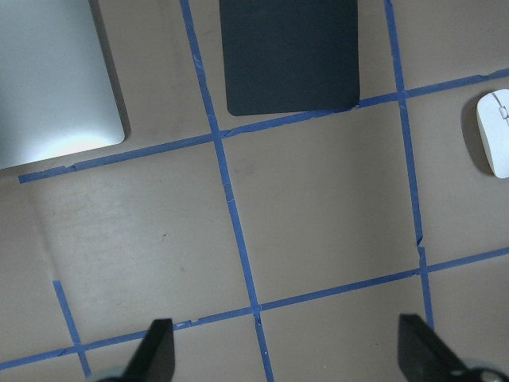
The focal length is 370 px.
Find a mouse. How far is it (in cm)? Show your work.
Pixel: (494, 105)
Edge pixels: (492, 91), (492, 171)
Size in the image = 171 − 91 = 80 px
Actual size ≈ 10.0 cm
Depth = focal length × actual size ÷ size in the image = 370 × 10.0 ÷ 80 = 46.2 cm
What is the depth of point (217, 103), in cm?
45.6
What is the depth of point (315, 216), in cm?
49.0
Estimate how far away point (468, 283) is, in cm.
52.0
